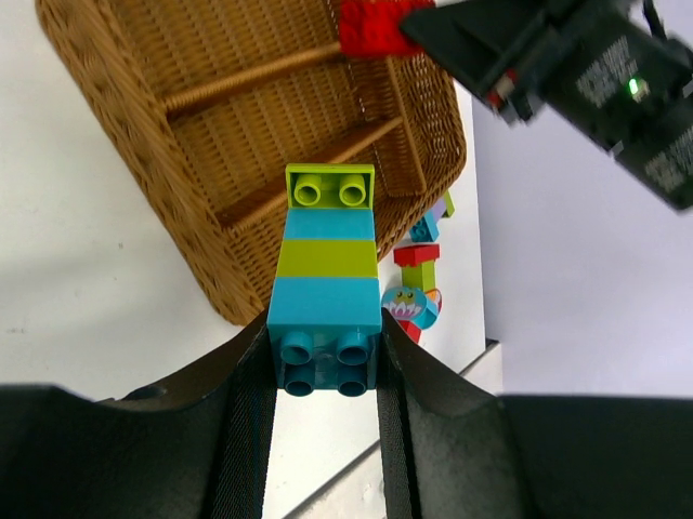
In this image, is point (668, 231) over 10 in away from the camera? yes
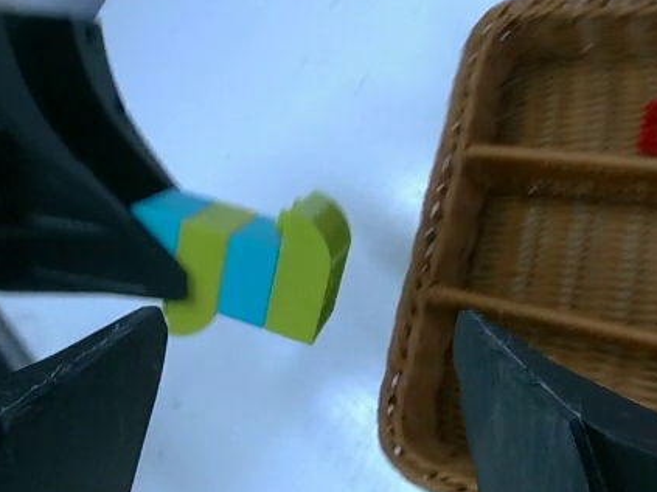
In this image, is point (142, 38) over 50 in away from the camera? no
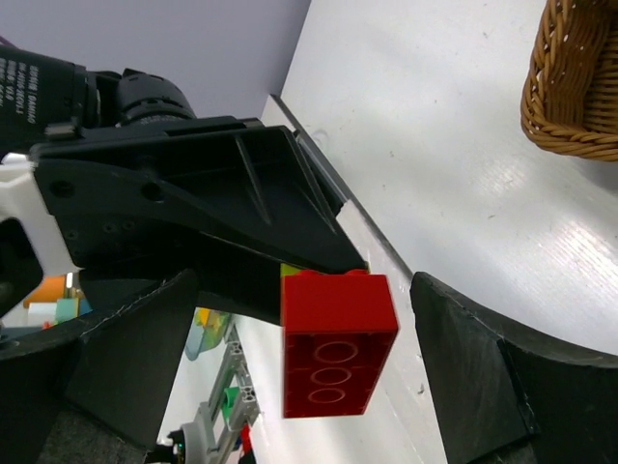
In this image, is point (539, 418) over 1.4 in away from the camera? yes
